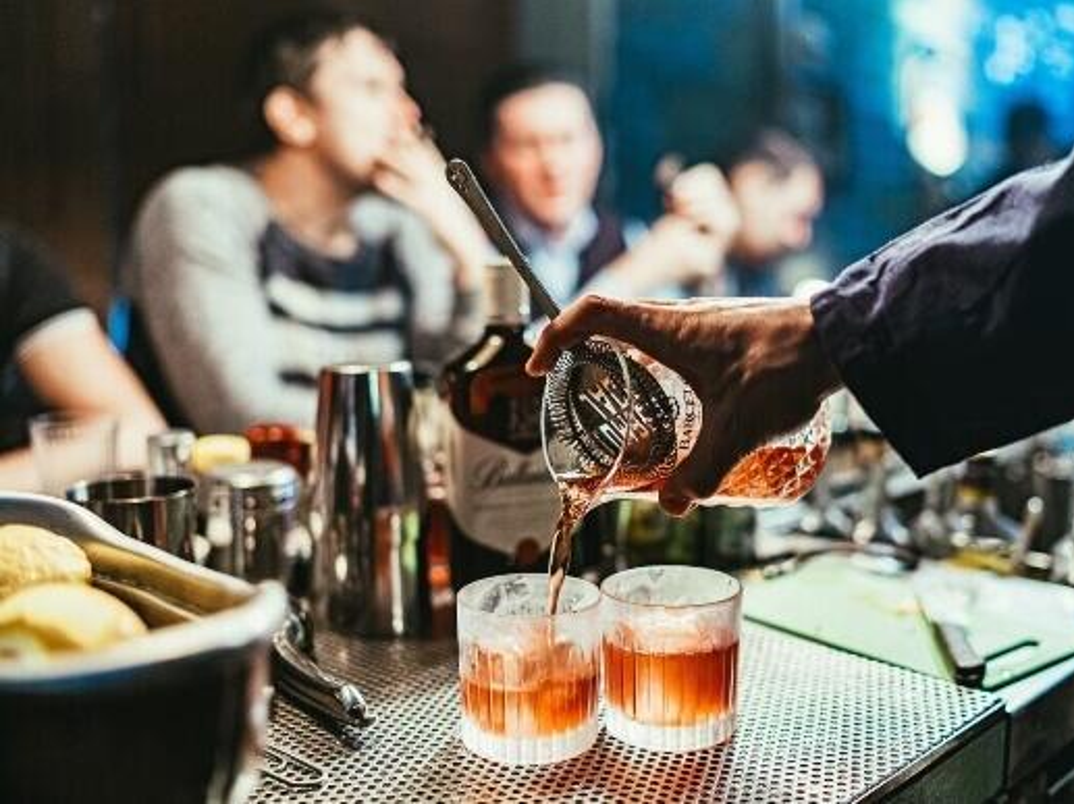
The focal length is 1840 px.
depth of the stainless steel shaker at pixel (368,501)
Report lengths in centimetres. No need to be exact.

It's about 120 cm away.

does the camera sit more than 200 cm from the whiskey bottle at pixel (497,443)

no

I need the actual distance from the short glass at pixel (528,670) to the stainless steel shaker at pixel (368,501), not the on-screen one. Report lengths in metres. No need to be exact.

That's roughly 0.24 m.

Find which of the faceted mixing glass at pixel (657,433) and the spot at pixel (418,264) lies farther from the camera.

Looks like the spot at pixel (418,264).

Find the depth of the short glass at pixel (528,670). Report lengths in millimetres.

That's 1003 mm.

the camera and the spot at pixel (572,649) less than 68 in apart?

yes

